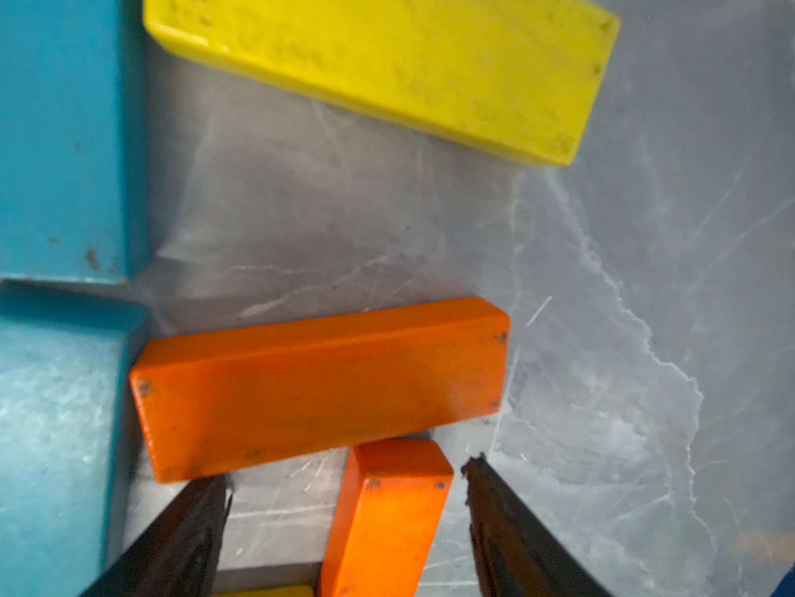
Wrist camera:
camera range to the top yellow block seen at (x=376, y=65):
6 cm
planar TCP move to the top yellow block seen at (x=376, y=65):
right by 0 cm, then up by 9 cm
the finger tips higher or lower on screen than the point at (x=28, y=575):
higher
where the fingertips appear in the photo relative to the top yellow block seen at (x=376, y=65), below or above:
below
